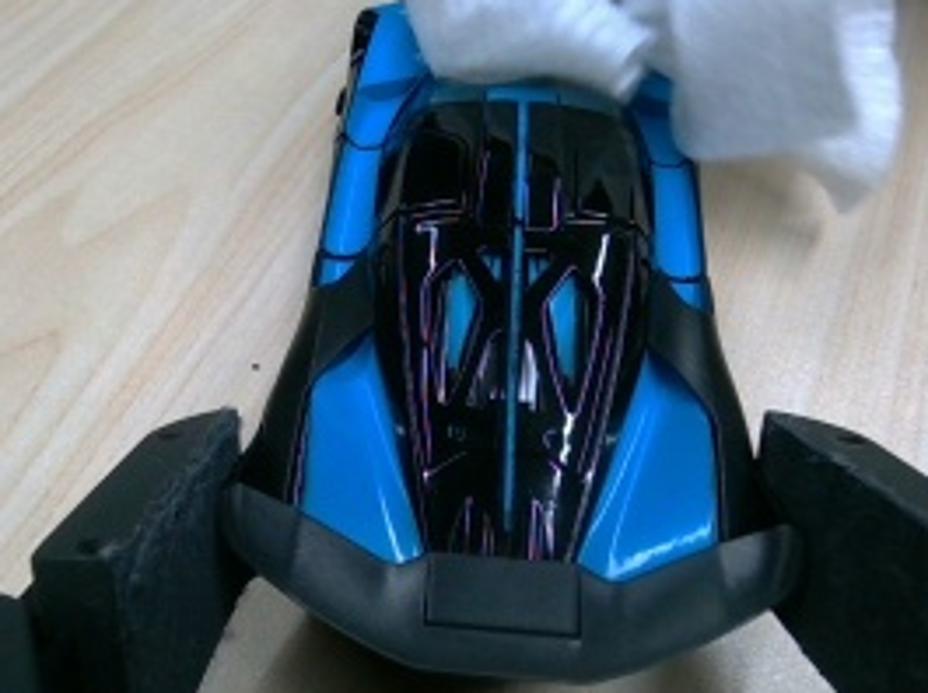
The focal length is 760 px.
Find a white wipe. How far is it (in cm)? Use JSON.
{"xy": [779, 64], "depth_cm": 11.2}
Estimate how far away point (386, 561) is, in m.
0.077
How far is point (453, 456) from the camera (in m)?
0.084
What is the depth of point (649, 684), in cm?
11.1
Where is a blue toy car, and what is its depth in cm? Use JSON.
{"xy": [495, 502], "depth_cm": 8.1}
